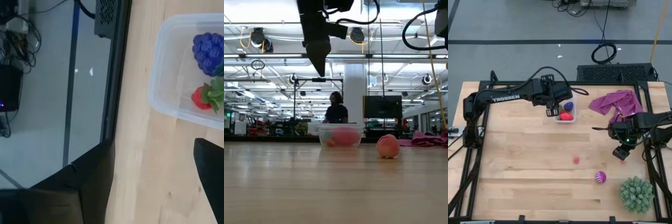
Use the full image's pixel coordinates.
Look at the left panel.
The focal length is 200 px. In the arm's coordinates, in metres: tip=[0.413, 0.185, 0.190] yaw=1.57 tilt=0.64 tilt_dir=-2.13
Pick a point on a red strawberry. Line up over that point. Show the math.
Red strawberry: at (216, 94)
Where the gripper would land: (214, 127)
Offset right in the picture: about -0.001 m
Offset up in the picture: about 0.038 m
Picture right, in the arm's axes = (cos(yaw), sin(yaw)) = (cos(1.57), sin(1.57)) = (0.001, 1.000)
Picture up, in the arm's axes = (-sin(yaw), cos(yaw)) = (-1.000, 0.001)
Move = offset right * picture right + offset up * picture up = -0.001 * (0.001, 1.000) + 0.038 * (-1.000, 0.001) = (-0.038, -0.001) m
New position = tip + move = (0.413, 0.185) + (-0.038, -0.001) = (0.375, 0.184) m
Length of the move = sqrt((-0.038)^2 + (-0.001)^2) = 0.038 m
Already lined up (within 0.02 m)? 0.038 >= 0.02, so no
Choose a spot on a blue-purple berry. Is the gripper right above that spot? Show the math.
Blue-purple berry: at (215, 53)
Where the gripper would land: (214, 127)
Offset right in the picture: about 0.001 m
Offset up in the picture: about 0.083 m
Picture right, in the arm's axes = (cos(yaw), sin(yaw)) = (cos(1.57), sin(1.57)) = (0.001, 1.000)
Picture up, in the arm's axes = (-sin(yaw), cos(yaw)) = (-1.000, 0.001)
Move = offset right * picture right + offset up * picture up = 0.001 * (0.001, 1.000) + 0.083 * (-1.000, 0.001) = (-0.083, 0.001) m
New position = tip + move = (0.413, 0.185) + (-0.083, 0.001) = (0.330, 0.186) m
Length of the move = sqrt((-0.083)^2 + 0.001^2) = 0.083 m
Lined up (within 0.02 m)? 0.083 >= 0.02, so no
